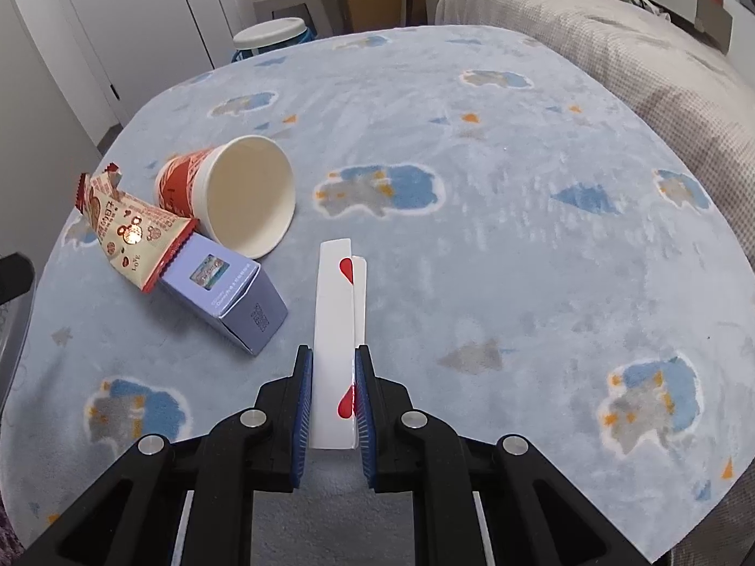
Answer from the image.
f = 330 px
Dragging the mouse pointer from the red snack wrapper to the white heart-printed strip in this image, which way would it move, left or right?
Right.
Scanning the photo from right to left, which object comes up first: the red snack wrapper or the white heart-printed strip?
The white heart-printed strip.
